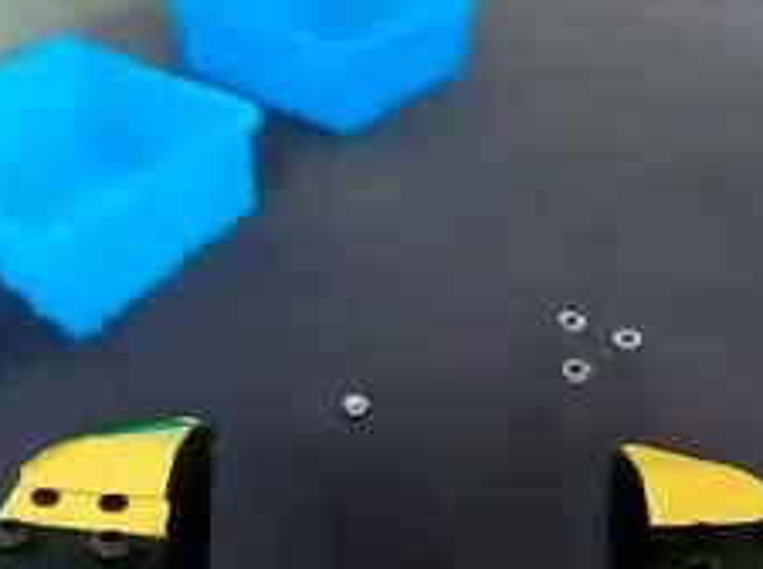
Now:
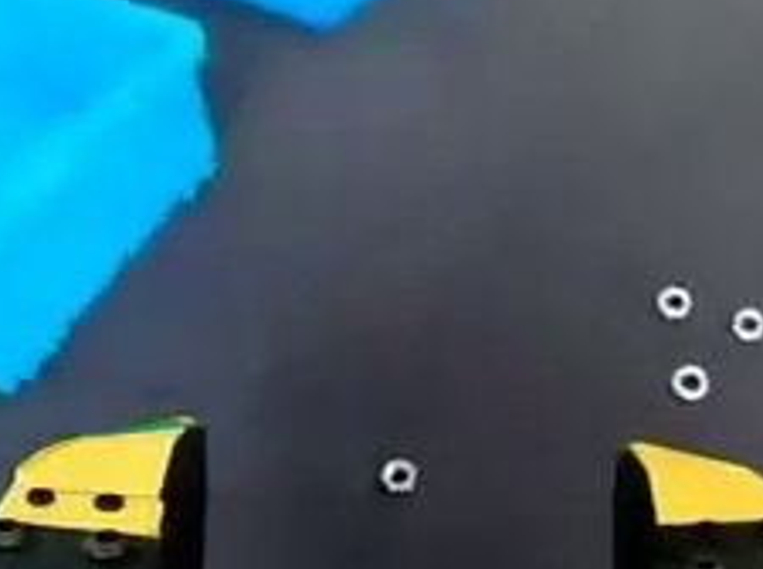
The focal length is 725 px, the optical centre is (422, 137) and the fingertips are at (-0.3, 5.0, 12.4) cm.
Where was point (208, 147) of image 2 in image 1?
[252, 197]
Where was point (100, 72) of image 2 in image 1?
[176, 134]
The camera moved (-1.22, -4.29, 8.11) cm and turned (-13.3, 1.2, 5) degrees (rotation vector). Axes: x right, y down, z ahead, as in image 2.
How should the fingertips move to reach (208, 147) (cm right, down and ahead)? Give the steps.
In image 1: (252, 197)
Lens distortion: small
With the camera's turn undone = (252, 197) rotated by (13.3, -1.2, -5) degrees = (233, 43)
Disparity in y = 43 − 147 = -104 px
Pixels from centre = 43 − 137 = -94 px
Depth = (focal length × move down − pixels from centre × move ahead) / disparity = (725 × (-4.29) − (-94) × 8.11) / (-104) = (-3110.25 − (-762.34)) / (-104) = -2347.91 / (-104) = 22.6 cm
Right of the camera ≈ -6.9 cm
Down from the camera ≈ 0.3 cm
Offset = (right, down, depth) − fingertips = (-6.9, 0.3, 22.6) − (-0.3, 5.0, 12.4) = (-6.6, -4.7, 10.2) cm
Between the fingers? no
